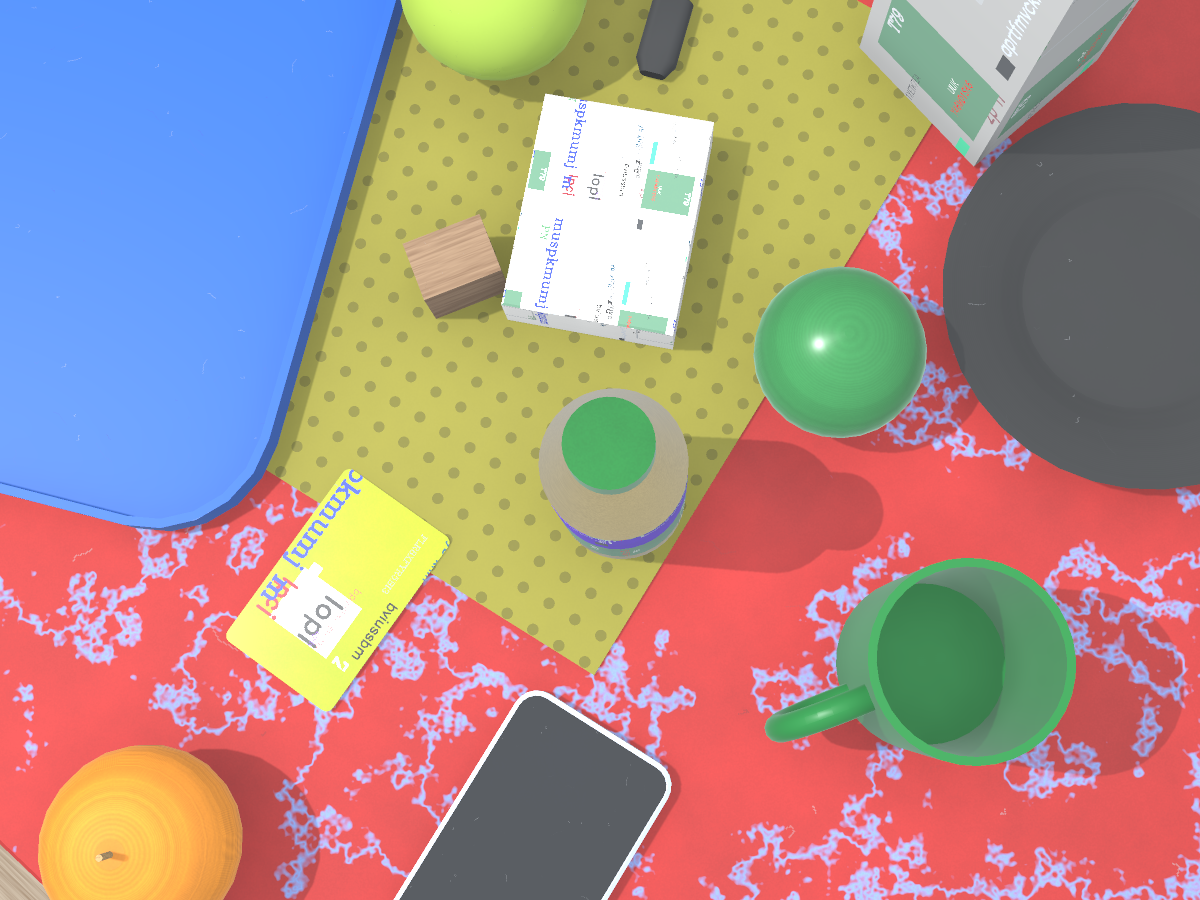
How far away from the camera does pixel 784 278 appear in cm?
62.8

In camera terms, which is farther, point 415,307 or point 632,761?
point 415,307

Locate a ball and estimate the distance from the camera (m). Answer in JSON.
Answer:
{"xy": [840, 352], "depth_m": 0.555}

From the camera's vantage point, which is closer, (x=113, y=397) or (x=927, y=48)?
(x=927, y=48)

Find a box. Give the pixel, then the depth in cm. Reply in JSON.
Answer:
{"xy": [608, 221], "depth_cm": 60.7}

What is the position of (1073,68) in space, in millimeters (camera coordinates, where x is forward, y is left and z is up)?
(604, -190, 153)

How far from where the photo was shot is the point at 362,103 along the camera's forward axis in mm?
633

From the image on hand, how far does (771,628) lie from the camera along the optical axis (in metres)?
0.61

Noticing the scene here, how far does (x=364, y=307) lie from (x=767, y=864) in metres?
0.28

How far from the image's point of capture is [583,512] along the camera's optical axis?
1.666 ft

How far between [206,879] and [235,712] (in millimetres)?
79

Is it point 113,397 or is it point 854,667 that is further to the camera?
point 113,397

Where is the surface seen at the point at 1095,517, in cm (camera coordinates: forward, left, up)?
(60.9, -20.0, -2.7)

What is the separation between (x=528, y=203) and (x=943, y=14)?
6.91 inches

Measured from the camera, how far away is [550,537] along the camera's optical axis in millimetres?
616

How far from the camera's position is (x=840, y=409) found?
56.4 centimetres

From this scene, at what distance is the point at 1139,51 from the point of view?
25.09 inches

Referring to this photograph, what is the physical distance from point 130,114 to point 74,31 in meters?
0.05

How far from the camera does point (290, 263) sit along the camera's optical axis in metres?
0.64
